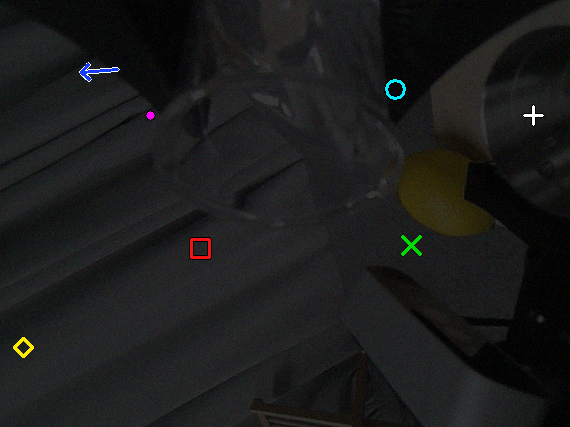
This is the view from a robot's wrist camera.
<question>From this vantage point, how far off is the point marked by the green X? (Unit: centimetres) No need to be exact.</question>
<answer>Somewhere near 58 cm.</answer>
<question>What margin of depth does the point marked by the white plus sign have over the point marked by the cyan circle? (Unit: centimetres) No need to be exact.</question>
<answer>Depth difference is 3 cm.</answer>
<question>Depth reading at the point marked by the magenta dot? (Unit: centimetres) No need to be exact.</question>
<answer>Roughly 59 cm from the viewpoint.</answer>
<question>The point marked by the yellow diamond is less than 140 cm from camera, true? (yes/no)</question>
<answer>Yes</answer>
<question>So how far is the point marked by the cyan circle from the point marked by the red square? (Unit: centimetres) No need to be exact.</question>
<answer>Estimated: 64 cm.</answer>
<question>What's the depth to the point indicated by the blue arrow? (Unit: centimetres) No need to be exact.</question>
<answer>Approximately 55 cm.</answer>
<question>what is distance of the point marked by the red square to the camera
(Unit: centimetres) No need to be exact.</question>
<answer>Roughly 70 cm.</answer>
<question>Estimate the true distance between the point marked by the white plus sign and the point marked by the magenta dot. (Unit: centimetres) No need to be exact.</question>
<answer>Somewhere around 55 cm.</answer>
